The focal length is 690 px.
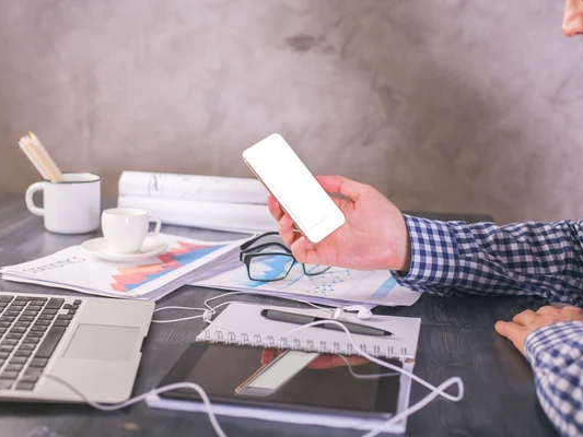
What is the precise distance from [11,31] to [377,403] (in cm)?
136

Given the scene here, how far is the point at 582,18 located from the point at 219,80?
904 mm

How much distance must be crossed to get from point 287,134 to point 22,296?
91 cm

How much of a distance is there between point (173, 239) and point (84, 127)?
58cm

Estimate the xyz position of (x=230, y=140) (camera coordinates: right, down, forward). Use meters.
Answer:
(-0.14, -0.18, 1.59)

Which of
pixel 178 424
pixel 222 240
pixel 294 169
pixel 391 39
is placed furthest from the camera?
pixel 391 39

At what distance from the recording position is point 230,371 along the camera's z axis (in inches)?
24.6

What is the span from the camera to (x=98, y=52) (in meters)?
1.58

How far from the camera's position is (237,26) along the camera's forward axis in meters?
1.54

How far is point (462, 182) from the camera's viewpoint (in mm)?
1570

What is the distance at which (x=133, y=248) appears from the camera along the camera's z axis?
1049 mm

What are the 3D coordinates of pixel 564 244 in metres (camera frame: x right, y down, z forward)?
(0.40, 0.04, 1.00)

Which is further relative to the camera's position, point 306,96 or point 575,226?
point 306,96

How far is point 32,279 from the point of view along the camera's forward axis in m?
0.89

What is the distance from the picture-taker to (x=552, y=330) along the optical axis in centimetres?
66

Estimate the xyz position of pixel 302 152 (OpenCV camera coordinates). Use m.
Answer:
(0.03, -0.15, 1.58)

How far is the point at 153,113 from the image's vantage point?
1.60 m

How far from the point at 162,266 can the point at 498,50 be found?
92 cm

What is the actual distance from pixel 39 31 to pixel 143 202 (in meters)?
0.55

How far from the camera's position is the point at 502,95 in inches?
59.8

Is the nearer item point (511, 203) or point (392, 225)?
point (392, 225)

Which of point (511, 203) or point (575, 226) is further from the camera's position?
point (511, 203)

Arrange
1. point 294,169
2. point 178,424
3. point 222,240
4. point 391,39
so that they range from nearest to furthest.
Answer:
point 178,424 < point 294,169 < point 222,240 < point 391,39
